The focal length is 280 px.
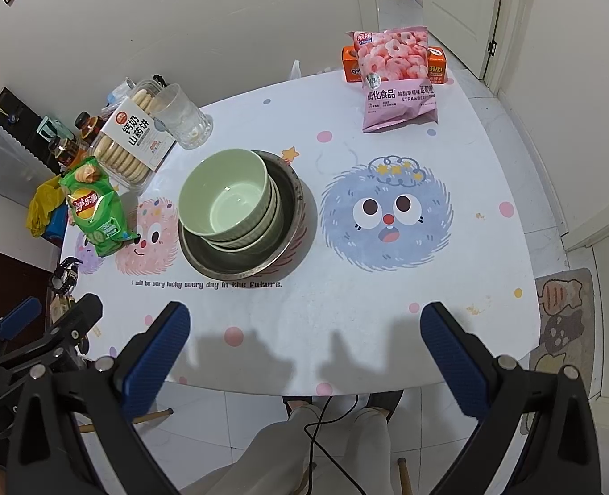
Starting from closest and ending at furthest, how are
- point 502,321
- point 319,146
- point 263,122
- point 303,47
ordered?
point 502,321 < point 319,146 < point 263,122 < point 303,47

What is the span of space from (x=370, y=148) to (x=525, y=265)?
27.9 cm

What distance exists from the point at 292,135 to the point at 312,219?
15.6cm

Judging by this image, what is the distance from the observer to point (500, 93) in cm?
101.1

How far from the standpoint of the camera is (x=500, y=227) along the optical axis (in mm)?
298

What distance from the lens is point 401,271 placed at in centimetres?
32.0

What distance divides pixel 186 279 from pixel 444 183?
0.401m

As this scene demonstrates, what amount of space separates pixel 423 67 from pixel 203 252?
0.407 m

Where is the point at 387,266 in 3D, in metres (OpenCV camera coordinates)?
(0.101, 0.024, 0.327)

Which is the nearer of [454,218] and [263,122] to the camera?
[454,218]

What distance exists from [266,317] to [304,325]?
5.1 centimetres

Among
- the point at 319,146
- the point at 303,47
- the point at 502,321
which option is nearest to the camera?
the point at 502,321

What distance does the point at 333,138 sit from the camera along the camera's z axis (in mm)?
399

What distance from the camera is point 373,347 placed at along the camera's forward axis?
0.304m

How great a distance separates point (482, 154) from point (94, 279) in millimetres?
733

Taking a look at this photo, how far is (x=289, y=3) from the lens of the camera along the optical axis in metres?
0.704

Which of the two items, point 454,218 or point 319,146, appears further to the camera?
point 319,146

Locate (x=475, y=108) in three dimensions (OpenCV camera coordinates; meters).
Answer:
(0.879, -0.692, 1.070)

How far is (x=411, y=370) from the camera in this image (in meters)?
0.284

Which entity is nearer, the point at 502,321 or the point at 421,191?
the point at 502,321

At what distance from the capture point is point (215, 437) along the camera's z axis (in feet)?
3.011

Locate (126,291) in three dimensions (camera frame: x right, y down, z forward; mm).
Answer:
(-315, 84, 413)

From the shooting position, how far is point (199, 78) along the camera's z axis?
0.958 m
